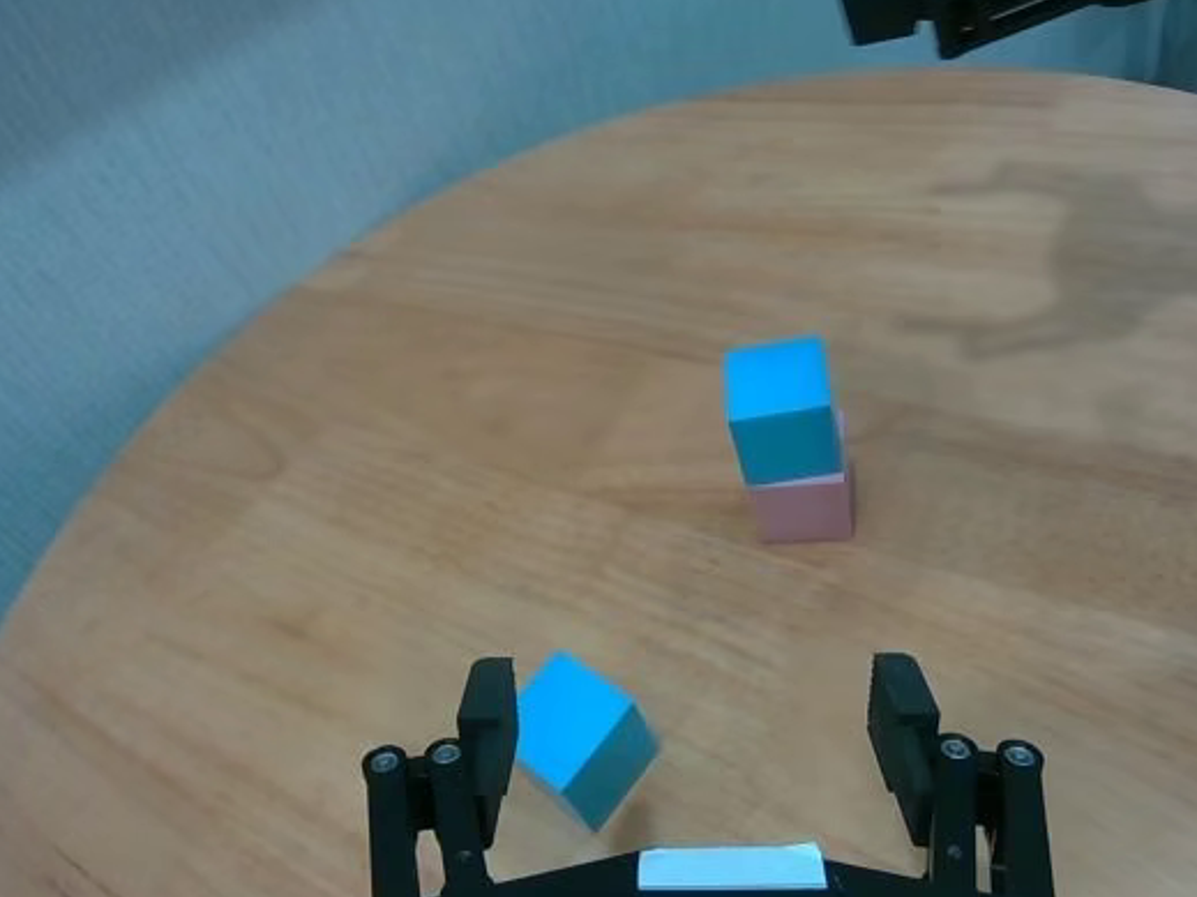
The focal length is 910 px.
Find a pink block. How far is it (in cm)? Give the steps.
Position in the image: (812, 508)
Endpoints: (757, 520), (852, 502)
Size in the image = √((852 − 757)² + (520 − 502)²) = 97 px
Actual size ≈ 3.1 cm
Distance from the camera = focal length × actual size ÷ size in the image = 910 × 3.1 ÷ 97 = 29.1 cm
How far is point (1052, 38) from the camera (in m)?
1.005
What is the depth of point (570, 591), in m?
0.309
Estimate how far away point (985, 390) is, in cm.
31.8
